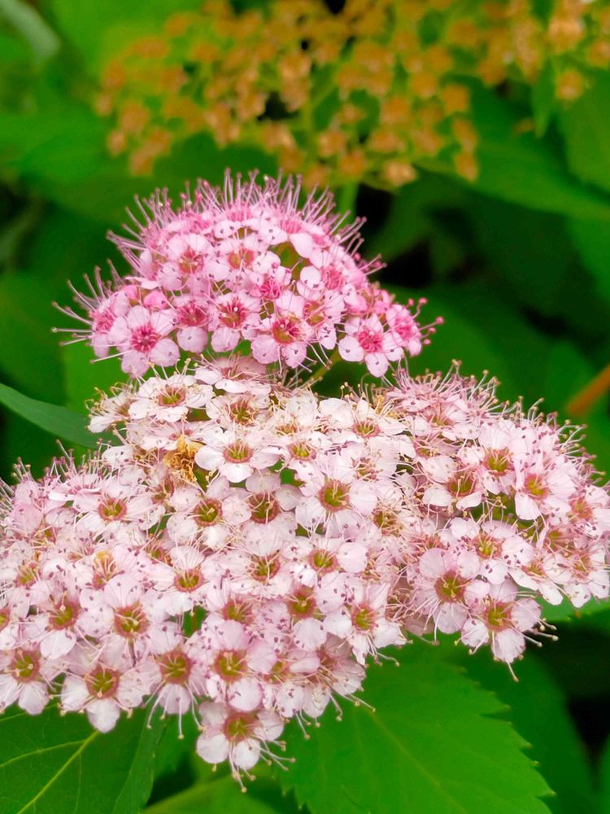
> Tell me how far into the scene the flower head dome seen at [248, 285] sits, measured from the camera.
A) 16 inches B) 27 inches C) 6 inches D) 10 inches
C) 6 inches
